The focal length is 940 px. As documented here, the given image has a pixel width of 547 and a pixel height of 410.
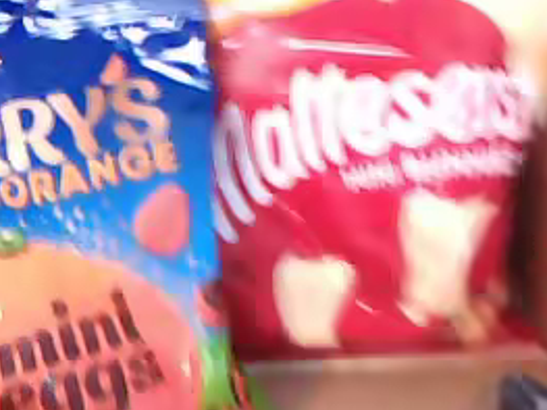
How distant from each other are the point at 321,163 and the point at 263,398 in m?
0.07

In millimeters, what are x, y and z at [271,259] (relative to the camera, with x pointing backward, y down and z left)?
(-256, 15, 1)

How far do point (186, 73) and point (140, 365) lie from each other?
0.07 m

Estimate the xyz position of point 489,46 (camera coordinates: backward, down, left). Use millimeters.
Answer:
(-241, -40, -54)

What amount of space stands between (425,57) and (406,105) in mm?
13

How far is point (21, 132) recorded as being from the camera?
0.755 feet

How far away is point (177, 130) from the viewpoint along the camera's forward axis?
23.6cm

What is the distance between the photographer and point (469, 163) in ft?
0.79

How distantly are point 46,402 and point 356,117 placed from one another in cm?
10.7

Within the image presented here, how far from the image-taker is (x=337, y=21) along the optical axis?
23.8cm

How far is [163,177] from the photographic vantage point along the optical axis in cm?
23.4

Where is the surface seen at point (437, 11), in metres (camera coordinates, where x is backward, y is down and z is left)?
(-0.239, -0.048, -0.041)

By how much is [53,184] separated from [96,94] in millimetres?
25

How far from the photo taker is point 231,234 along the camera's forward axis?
0.26 m

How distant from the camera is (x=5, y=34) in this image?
0.746 feet

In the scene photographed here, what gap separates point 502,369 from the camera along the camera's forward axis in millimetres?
286

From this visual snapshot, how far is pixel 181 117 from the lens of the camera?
23.6 cm

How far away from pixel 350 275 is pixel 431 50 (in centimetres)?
6.3
